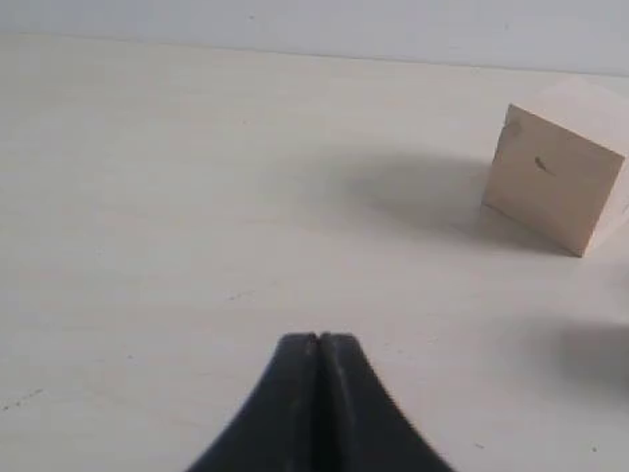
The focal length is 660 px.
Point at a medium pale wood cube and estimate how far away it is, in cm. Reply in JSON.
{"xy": [581, 148], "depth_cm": 40.7}
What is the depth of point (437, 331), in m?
0.365
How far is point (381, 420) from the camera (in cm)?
8.6
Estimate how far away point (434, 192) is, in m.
0.479
